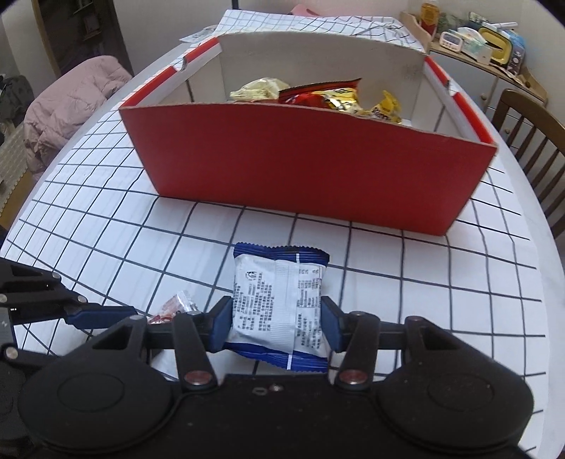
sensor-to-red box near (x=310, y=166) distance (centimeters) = 17.4
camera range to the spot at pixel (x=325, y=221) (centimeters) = 22.2
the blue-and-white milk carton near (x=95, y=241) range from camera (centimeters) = no blue-and-white milk carton in view
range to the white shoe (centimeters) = not found
